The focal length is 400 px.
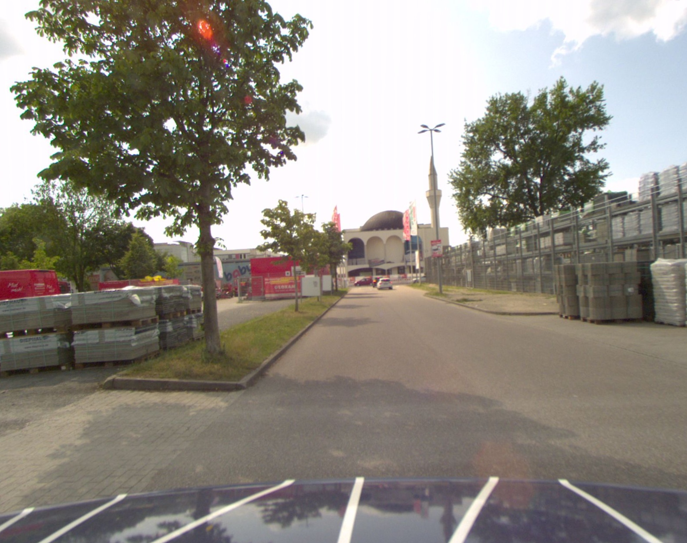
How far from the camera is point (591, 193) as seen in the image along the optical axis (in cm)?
3977

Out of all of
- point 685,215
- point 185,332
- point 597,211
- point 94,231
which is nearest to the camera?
point 185,332

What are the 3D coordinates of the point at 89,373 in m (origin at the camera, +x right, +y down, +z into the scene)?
(-4.69, 1.90, 7.55)

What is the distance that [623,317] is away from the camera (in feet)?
32.8

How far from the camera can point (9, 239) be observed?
6735 cm

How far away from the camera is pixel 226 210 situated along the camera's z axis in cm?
749

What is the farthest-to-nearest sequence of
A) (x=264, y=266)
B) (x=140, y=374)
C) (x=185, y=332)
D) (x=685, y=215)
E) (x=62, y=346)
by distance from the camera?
(x=264, y=266) > (x=685, y=215) > (x=185, y=332) > (x=62, y=346) > (x=140, y=374)

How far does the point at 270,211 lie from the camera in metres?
16.6

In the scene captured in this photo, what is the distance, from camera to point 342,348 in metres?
9.49

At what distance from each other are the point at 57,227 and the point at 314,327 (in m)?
64.0

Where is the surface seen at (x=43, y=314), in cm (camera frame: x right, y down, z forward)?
(-520, 75, 713)

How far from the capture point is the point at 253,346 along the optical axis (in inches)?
350

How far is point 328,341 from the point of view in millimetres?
10821

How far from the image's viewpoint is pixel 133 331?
727cm

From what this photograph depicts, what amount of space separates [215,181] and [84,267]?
66.3 metres

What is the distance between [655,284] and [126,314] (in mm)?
12058

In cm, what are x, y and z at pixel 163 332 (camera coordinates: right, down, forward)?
(-370, 127, 836)

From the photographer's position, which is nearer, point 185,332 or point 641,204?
point 185,332

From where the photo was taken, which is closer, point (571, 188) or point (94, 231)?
point (571, 188)

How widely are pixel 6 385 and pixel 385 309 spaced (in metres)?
15.3

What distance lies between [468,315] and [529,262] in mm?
10044

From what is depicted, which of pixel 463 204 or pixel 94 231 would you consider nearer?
pixel 463 204

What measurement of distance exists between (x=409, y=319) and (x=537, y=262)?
11.3 m
